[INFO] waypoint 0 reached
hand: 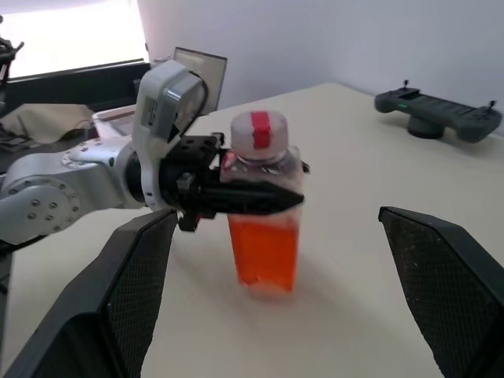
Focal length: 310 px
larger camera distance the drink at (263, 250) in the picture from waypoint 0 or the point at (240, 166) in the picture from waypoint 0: The drink at (263, 250) in the picture from waypoint 0.
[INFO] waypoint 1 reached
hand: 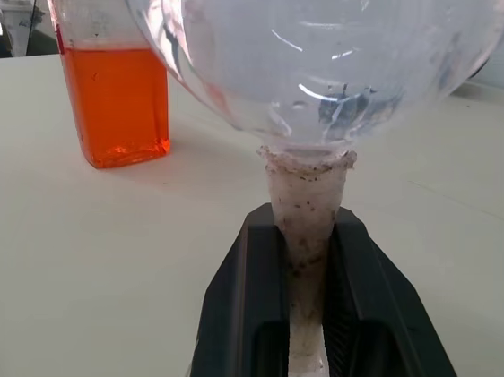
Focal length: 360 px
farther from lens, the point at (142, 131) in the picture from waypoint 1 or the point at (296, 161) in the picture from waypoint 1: The point at (142, 131) in the picture from waypoint 1.
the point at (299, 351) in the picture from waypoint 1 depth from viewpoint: 8.5 cm.
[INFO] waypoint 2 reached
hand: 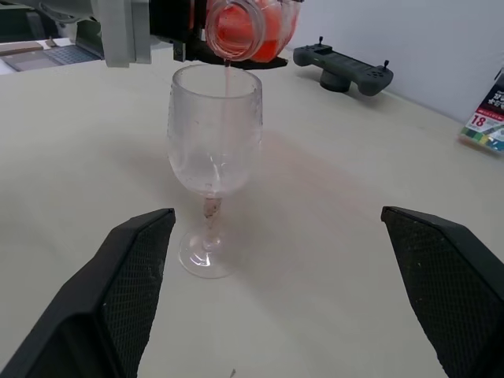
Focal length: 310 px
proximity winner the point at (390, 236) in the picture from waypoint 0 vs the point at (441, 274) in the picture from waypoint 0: The point at (441, 274) in the picture from waypoint 0.
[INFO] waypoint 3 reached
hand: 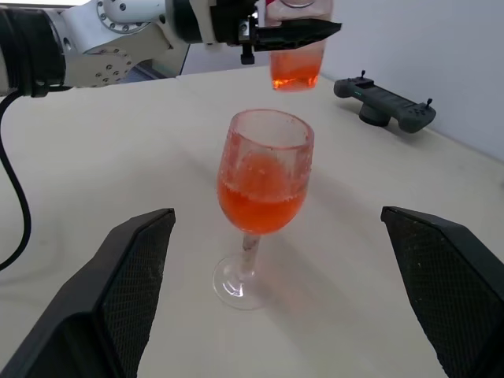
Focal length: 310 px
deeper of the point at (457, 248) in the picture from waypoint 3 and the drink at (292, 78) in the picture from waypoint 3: The drink at (292, 78) in the picture from waypoint 3.
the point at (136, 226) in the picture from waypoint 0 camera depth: 8.0 cm.
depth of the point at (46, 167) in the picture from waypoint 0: 24.9 cm.
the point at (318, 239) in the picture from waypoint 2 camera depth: 32.7 cm.
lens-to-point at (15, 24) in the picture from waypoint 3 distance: 22.8 cm.
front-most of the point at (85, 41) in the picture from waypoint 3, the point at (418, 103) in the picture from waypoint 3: The point at (85, 41) in the picture from waypoint 3.
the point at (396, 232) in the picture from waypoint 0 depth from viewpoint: 9.3 cm.
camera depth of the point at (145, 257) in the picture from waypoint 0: 7.5 cm.
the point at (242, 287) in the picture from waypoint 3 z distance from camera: 30.4 cm.
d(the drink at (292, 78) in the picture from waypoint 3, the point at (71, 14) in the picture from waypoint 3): 19.6 cm.
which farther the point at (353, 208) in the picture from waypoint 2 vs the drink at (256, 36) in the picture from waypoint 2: The point at (353, 208) in the picture from waypoint 2.
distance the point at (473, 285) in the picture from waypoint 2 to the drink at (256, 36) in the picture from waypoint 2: 18.0 cm.
